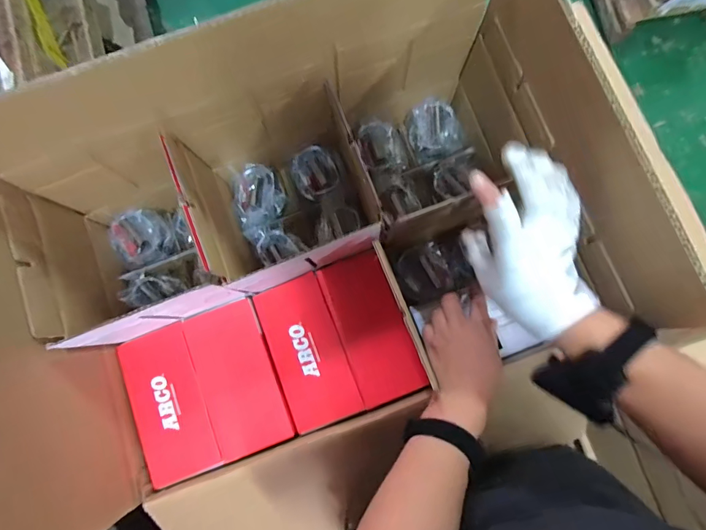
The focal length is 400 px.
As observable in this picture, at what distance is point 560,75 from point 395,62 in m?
0.173

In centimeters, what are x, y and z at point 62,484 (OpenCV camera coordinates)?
(-26.1, 19.7, 36.2)

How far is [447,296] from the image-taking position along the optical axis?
1.534 ft

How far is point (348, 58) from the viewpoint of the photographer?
1.406 feet

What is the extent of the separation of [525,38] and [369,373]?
38.6 centimetres

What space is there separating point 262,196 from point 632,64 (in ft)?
4.799

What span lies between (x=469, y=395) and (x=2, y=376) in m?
0.414

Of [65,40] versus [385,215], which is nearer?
[385,215]

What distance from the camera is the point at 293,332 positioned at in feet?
1.619

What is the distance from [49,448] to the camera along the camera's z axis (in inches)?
14.09

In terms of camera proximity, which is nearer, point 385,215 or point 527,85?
point 527,85

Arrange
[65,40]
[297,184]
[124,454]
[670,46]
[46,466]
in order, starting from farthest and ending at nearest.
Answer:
[670,46] → [65,40] → [297,184] → [124,454] → [46,466]

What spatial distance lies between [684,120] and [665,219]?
1432 millimetres

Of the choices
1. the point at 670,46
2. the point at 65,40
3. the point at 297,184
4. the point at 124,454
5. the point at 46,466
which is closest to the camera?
the point at 46,466

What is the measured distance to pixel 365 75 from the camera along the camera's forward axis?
459mm

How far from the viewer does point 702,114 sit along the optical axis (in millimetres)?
1335

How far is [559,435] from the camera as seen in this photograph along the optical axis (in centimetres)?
51.5

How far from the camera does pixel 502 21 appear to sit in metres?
0.411

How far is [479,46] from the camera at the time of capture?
46.5 centimetres

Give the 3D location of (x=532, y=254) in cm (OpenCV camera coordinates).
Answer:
(15.4, -0.9, 34.6)

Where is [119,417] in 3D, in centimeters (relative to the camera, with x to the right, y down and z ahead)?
(-26.8, 17.5, 46.1)

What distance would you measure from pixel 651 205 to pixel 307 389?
385 millimetres

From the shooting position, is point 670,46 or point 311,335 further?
point 670,46
